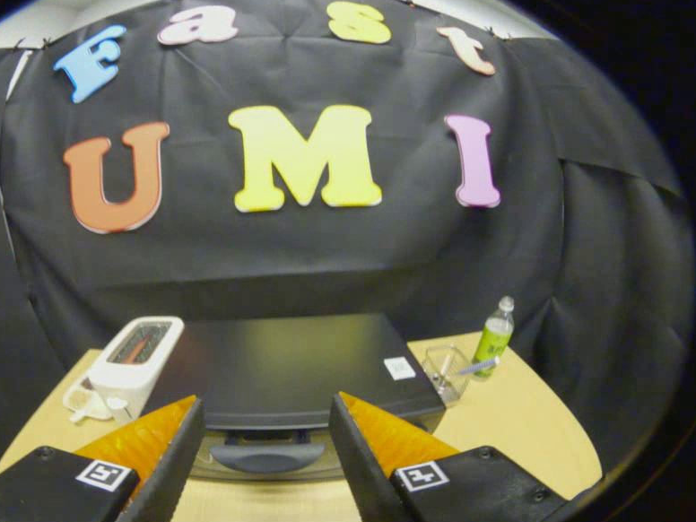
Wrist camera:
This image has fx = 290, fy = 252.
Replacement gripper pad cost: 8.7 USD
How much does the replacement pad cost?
8.7 USD
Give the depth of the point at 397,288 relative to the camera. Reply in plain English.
The depth of the point at 397,288 is 77.9 centimetres.
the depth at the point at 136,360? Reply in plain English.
Measured from the camera, the point at 136,360 is 29.6 centimetres away.
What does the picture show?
A two-fingered gripper faces a table holding a dark box-shaped appliance, a white device, a clear container and a bottle, with colourful letters on a black curtain behind.
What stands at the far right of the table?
It is a clear plastic bottle with a green label.
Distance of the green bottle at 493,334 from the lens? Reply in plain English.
Looking through the camera, the green bottle at 493,334 is about 49.9 centimetres away.
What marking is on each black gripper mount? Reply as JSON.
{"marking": "black and white square tag"}
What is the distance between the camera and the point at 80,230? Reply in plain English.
The point at 80,230 lies at roughly 53.9 centimetres from the camera.
